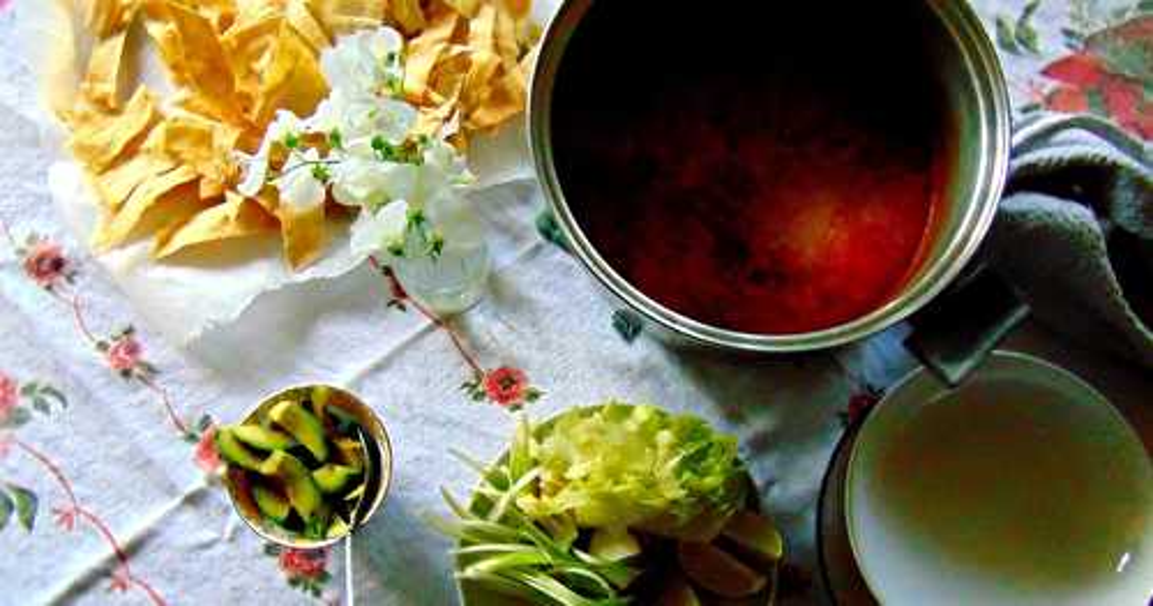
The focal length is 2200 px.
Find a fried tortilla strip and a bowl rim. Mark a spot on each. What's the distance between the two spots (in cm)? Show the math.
Fried tortilla strip: pixel (217, 226), depth ~ 118.4 cm
Bowl rim: pixel (377, 441), depth ~ 115.5 cm
Gap in the image plane ~ 14.4 cm
Depth gap = 118.4 - 115.5 = 2.9 cm
Distance = sqrt(gap in the image plane**2 + depth gap**2) = sqrt(14.4**2 + 2.9**2) = 14.7 cm
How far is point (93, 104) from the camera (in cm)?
120.4
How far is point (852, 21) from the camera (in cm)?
116.5
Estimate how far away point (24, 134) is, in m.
1.22
